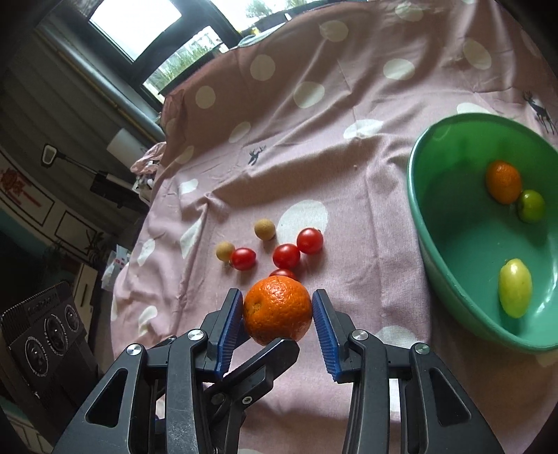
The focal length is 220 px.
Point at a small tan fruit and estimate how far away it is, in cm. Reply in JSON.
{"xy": [264, 229], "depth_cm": 26.0}
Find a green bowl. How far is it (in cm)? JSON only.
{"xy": [450, 240], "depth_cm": 15.0}
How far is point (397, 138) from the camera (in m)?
0.21
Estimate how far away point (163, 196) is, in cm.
51.9
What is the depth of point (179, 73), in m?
0.92
